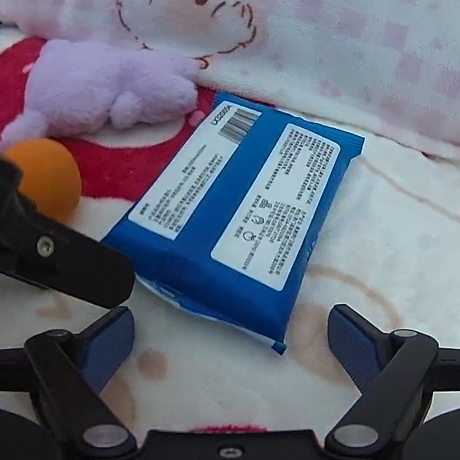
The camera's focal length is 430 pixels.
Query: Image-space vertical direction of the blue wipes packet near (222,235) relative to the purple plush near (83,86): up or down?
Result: down
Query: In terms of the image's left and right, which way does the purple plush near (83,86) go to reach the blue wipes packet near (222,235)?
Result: right
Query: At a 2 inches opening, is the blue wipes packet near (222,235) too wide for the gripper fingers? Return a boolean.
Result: true
